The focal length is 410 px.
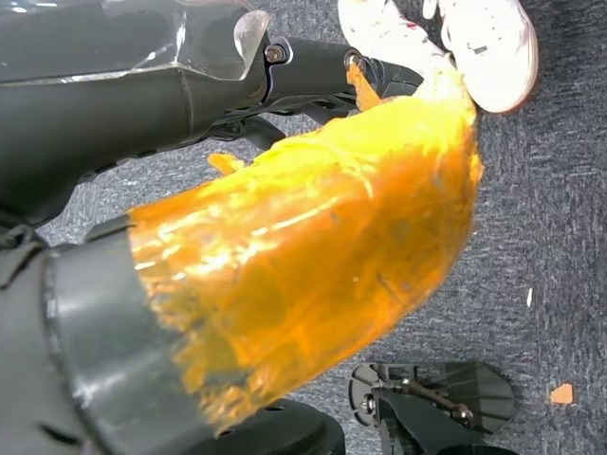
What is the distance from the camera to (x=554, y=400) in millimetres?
562

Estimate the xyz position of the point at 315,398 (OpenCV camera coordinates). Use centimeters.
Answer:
(2.3, 31.4, 74.4)

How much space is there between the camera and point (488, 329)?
2.030 feet

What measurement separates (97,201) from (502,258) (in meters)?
1.00

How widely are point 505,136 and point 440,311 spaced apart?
1.002 feet

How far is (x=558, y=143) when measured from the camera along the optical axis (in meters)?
0.61

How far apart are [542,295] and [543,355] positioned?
88 millimetres

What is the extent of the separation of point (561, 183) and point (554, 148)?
0.189 feet

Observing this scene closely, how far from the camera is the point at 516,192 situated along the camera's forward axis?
24.81 inches

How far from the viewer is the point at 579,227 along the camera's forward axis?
0.58 metres

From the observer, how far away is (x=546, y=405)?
1.857ft

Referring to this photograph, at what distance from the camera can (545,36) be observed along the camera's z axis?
0.64 meters

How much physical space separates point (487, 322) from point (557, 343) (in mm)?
99

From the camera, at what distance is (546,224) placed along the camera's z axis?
1.974ft

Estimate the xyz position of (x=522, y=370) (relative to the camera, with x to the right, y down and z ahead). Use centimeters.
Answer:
(32.7, 21.3, 58.8)

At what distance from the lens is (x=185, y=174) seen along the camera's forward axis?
0.98 m

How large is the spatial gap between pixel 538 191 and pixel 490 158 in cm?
9.1

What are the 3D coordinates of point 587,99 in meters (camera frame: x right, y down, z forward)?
(0.436, -0.197, 0.600)
